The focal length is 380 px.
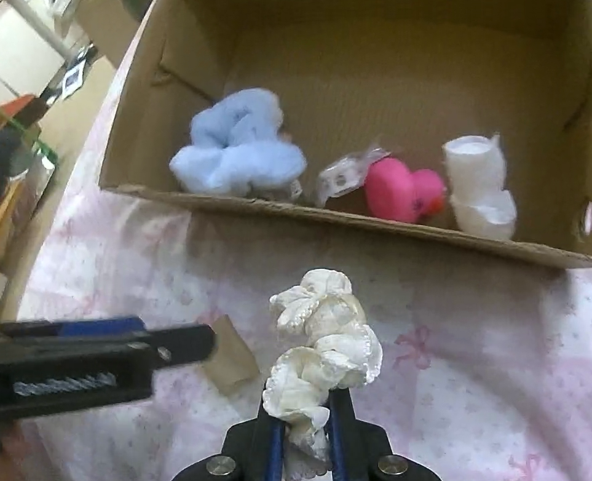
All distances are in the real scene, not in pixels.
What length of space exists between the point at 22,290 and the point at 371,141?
1.431 metres

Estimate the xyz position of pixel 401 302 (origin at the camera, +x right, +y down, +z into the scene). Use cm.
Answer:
(5.8, 3.3, 20.1)

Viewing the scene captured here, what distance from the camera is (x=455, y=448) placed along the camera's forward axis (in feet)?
0.510

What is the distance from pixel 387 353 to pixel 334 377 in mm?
100

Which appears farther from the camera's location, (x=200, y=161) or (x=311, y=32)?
(x=311, y=32)

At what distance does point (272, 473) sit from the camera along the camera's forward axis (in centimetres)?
7.1

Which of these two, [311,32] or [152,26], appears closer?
[152,26]

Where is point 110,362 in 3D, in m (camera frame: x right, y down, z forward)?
(-0.061, 0.037, 0.107)

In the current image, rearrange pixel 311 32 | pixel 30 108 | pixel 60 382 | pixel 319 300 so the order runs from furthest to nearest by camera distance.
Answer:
pixel 30 108 → pixel 311 32 → pixel 319 300 → pixel 60 382

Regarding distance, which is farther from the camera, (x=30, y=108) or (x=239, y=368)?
(x=30, y=108)

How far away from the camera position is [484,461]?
0.147 m

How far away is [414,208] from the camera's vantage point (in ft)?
0.674

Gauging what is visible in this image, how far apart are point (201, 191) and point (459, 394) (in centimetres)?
18.0

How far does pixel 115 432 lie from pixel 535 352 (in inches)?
9.95

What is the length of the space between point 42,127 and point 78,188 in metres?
1.991

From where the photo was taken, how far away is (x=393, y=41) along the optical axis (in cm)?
25.7

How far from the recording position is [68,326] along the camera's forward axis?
17.6 cm

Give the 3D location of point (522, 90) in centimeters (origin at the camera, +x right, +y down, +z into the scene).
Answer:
(15.4, -11.1, 21.5)

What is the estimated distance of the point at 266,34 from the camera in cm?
30.4

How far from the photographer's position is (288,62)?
11.45 inches

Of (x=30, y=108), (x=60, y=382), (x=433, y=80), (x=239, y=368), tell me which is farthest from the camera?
(x=30, y=108)

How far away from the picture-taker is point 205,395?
21.0 centimetres

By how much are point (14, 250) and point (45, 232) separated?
0.822ft
